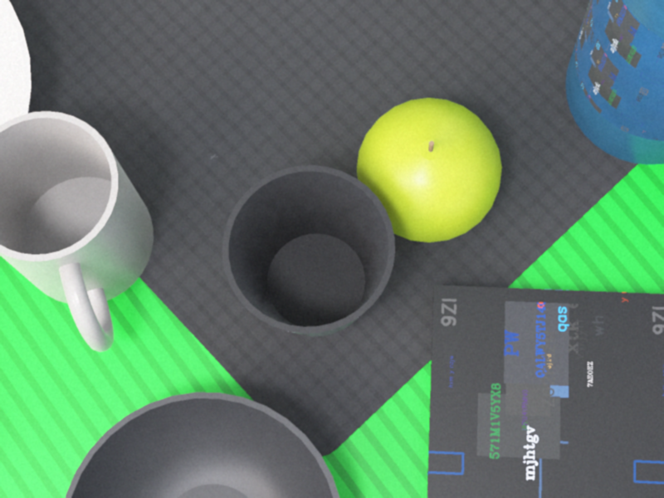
The camera sees the cup @ [309, 250] at a depth of 72.2 cm.
The depth of point [124, 24] is 76.2 cm.
The depth of point [578, 80] is 70.2 cm.
The distance from the camera to point [636, 353] comes out to 69.4 cm.
The 3D distance between the cup @ [309, 250] and the mug @ [63, 210] comes to 13.3 cm.
Measured from the camera, the mug @ [63, 210] is 73.3 cm away.
